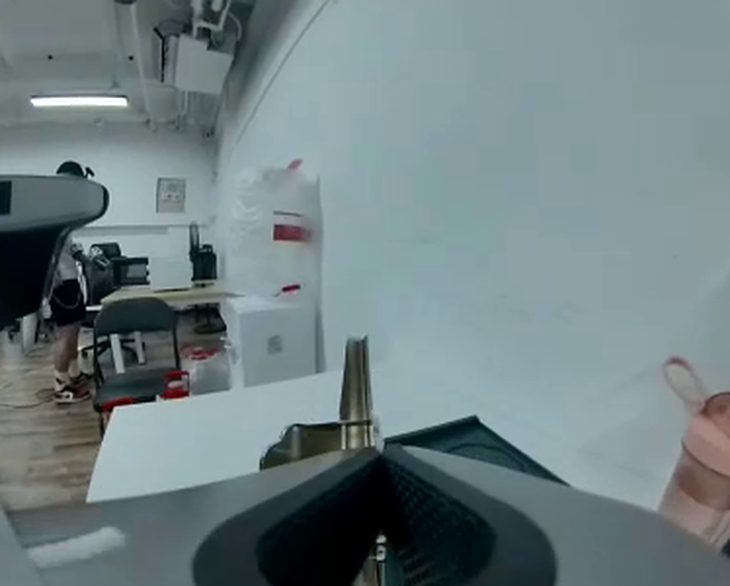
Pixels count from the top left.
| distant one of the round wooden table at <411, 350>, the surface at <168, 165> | no round wooden table visible |
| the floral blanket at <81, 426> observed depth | no floral blanket in view |
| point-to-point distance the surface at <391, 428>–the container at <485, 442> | 18.9 centimetres |
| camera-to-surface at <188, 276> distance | 217.9 centimetres |
